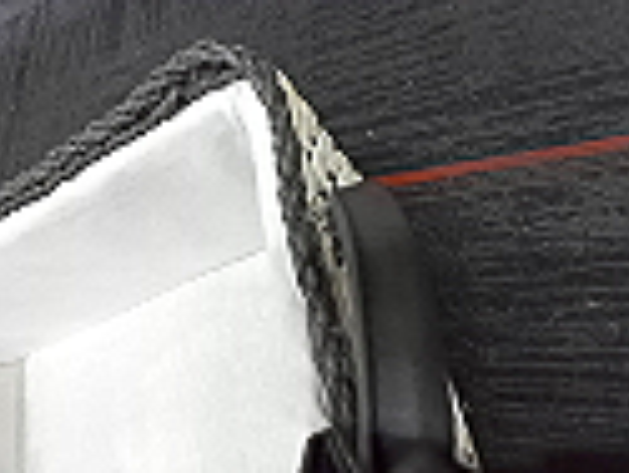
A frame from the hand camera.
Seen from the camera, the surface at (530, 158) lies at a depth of 28.0 cm.
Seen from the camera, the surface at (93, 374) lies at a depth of 36.9 cm.
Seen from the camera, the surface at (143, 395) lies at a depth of 34.2 cm.
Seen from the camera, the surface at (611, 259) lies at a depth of 24.9 cm.
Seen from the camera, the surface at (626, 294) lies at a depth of 24.2 cm.
